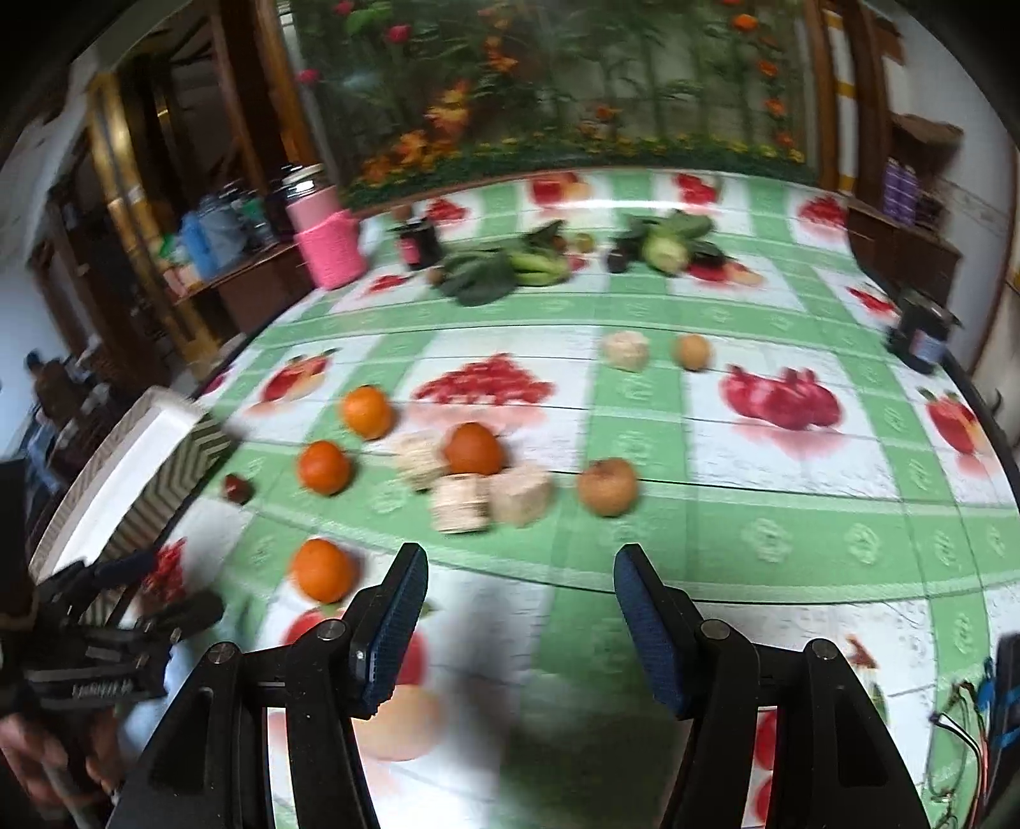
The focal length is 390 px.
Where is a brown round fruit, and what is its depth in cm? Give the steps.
Location: (607, 488)
Edges: (578, 493), (638, 482)
Apparent span = sqrt((638 - 578)**2 + (493 - 482)**2) = 61 px
Physical span ~ 2.7 cm
Distance from the camera = focal length * physical span / apparent span = 390 * 2.7 / 61 = 17.3 cm
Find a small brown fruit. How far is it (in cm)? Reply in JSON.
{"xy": [692, 352], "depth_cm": 22.3}
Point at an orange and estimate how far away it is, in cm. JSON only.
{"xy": [324, 571], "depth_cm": 15.6}
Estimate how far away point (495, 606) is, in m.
0.156
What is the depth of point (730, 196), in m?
0.389
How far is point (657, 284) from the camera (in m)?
0.326
